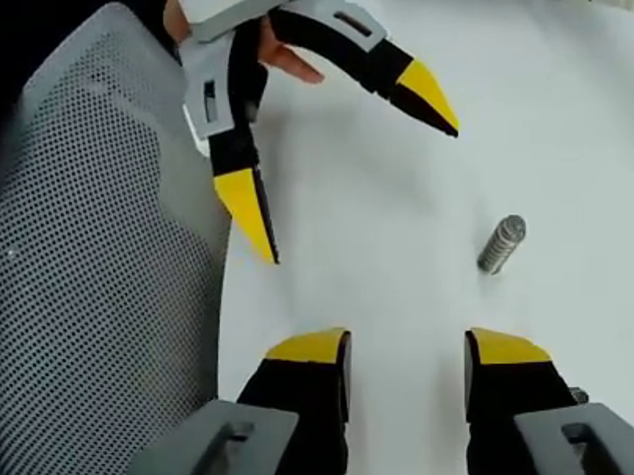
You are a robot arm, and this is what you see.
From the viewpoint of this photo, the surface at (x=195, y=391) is 223 mm away.
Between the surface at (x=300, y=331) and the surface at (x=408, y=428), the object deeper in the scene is the surface at (x=300, y=331).
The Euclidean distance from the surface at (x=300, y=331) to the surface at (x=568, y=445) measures 174 mm.
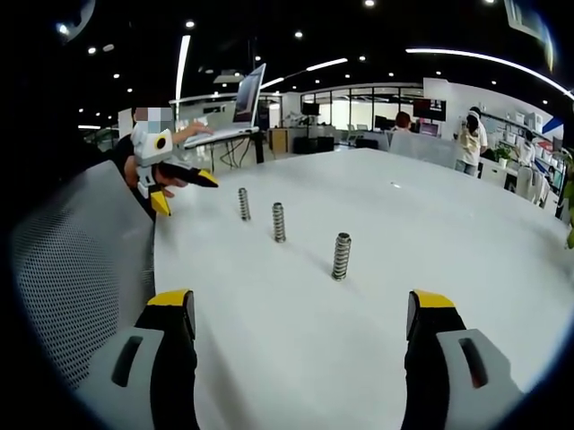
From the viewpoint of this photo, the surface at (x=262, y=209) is 387 mm away.
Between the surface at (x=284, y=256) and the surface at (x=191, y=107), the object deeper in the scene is the surface at (x=191, y=107).
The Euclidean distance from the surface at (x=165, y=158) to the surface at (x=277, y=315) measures 348 mm.
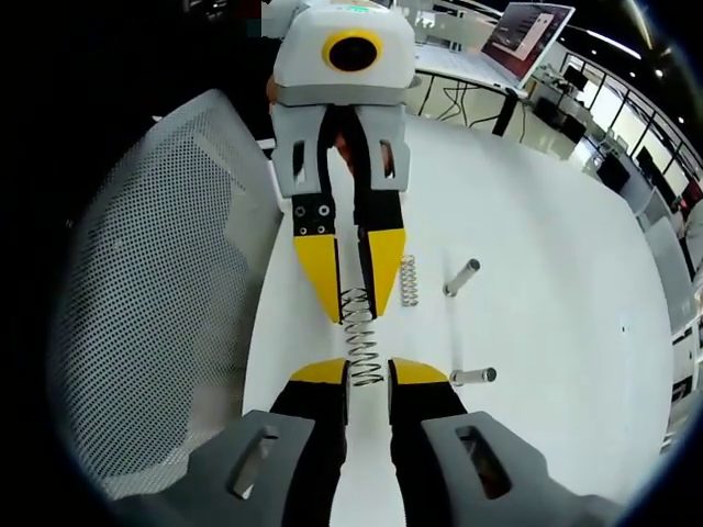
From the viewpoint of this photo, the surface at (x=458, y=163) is 356 mm away.
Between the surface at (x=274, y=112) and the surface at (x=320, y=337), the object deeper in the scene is the surface at (x=320, y=337).
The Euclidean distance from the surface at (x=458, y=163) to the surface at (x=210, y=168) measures 372 mm.
